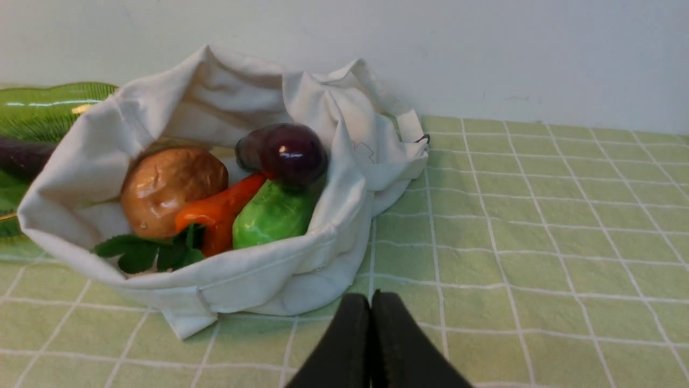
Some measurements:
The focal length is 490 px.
Question: How far from the spot at (145, 81) is the spot at (313, 209), in cm?
Answer: My estimate is 14.8 centimetres.

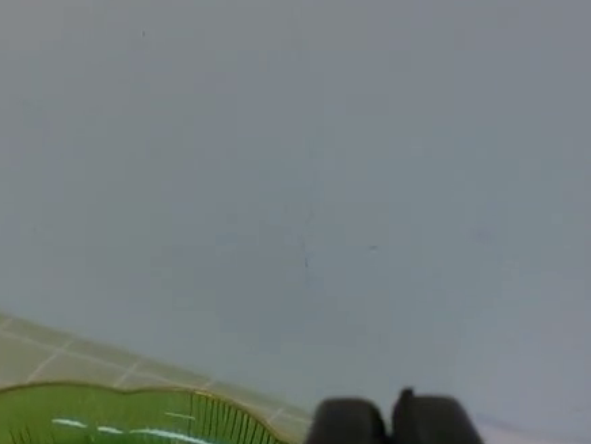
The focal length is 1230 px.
Question: How far from the spot at (498, 25) is the spot at (57, 431), in cm?
Answer: My estimate is 27.4 centimetres.

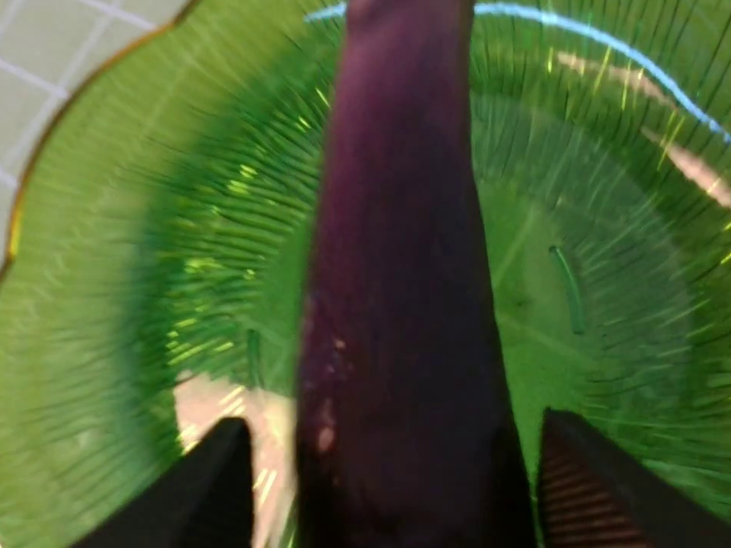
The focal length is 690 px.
Question: How far from the spot at (704, 403) is the spot at (389, 239), in cm?
Answer: My estimate is 12.0 centimetres.

